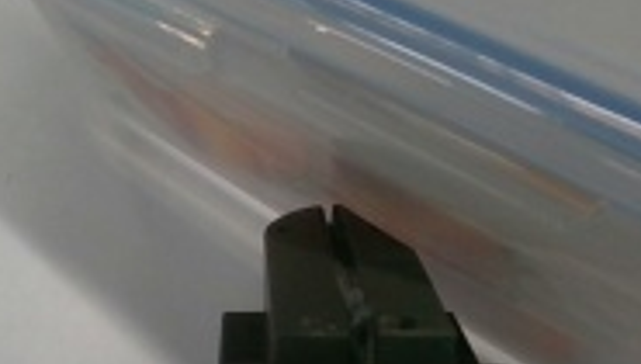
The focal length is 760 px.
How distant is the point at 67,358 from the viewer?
14.0cm

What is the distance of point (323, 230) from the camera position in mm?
100

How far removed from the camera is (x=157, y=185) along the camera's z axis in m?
0.160

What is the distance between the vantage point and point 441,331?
77mm

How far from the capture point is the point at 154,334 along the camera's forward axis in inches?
5.59

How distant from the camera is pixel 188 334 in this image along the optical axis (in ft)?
0.463

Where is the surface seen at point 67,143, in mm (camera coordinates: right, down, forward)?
(-57, -9, 167)

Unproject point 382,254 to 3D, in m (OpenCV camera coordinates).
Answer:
(0.007, 0.009, 0.092)

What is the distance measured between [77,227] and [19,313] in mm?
22

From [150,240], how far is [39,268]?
2.4 centimetres

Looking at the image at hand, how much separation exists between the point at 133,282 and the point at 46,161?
0.039 metres

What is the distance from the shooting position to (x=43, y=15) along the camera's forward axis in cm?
18.6

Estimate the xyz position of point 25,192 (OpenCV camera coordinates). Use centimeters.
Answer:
(-6.5, 0.2, 16.1)

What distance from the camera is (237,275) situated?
14.5 cm

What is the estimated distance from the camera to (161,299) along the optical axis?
146mm
